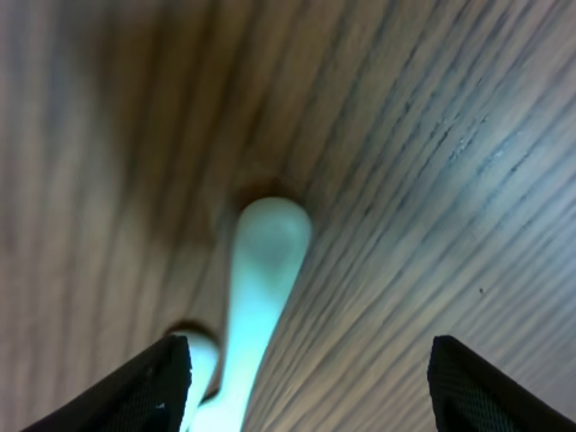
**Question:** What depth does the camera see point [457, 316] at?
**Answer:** Roughly 14.6 cm.

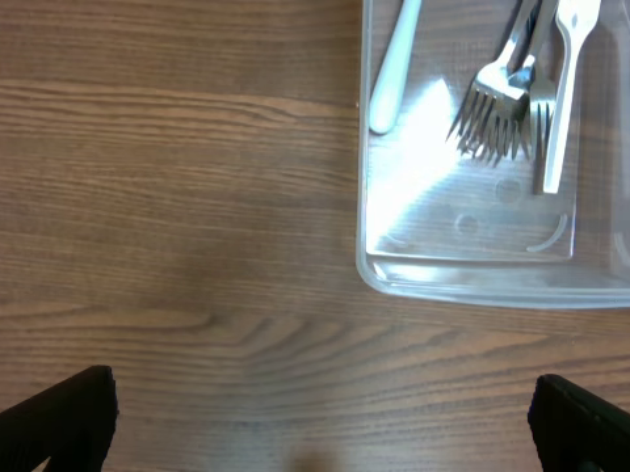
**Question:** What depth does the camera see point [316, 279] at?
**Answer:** Roughly 31.3 cm.

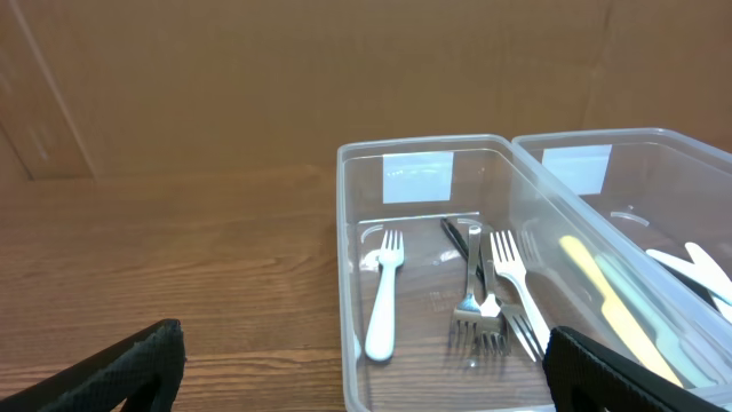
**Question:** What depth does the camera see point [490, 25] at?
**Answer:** Roughly 52.5 cm.

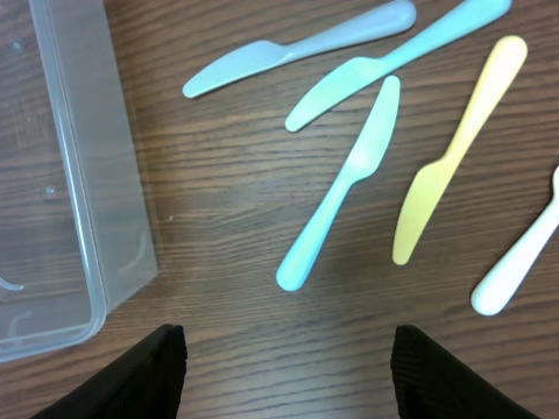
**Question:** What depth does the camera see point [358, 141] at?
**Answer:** Roughly 27.1 cm.

